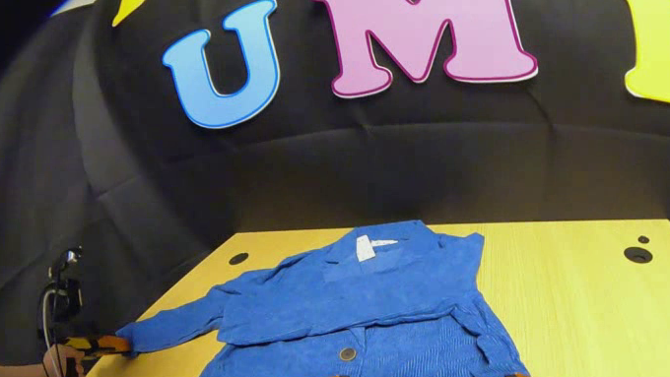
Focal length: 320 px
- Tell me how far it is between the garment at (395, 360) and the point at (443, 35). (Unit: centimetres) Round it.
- ~55 cm
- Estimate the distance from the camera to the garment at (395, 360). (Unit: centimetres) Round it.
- ~30 cm
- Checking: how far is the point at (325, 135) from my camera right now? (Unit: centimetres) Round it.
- ~64 cm
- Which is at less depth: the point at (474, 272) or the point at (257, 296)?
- the point at (474, 272)
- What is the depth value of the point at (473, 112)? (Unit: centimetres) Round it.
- ~50 cm
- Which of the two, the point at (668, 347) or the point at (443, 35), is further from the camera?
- the point at (443, 35)
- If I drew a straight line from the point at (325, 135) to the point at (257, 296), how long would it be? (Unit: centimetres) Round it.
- ~37 cm
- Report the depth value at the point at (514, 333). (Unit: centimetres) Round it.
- ~29 cm
